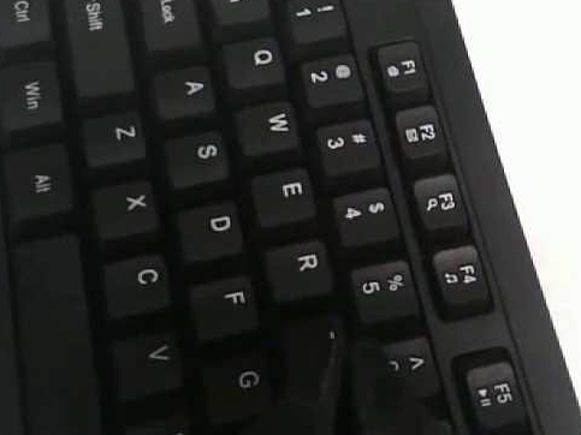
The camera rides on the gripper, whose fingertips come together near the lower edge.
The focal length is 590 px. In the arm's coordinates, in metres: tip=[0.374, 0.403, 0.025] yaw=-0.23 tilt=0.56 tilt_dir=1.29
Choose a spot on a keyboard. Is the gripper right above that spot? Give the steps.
Keyboard: at (200, 168)
Going straight down, the gripper lands at: (340, 408)
Offset right in the image ≈ -0.036 m
Offset up in the image ≈ 0.057 m
Image right, in the arm's axes = (cos(yaw), sin(yaw)) = (cos(-0.23), sin(-0.23)) = (0.974, -0.228)
Image up, in the arm's axes = (-sin(yaw), cos(yaw)) = (0.228, 0.974)
Move = offset right * image right + offset up * image up = -0.036 * (0.974, -0.228) + 0.057 * (0.228, 0.974) = (-0.022, 0.064) m
Target = tip + move = (0.374, 0.403) + (-0.022, 0.064) = (0.352, 0.467) m
Distance to move = sqrt((-0.022)^2 + 0.064^2) = 0.068 m
Lined up (within 0.02 m)? 0.068 >= 0.02, so no
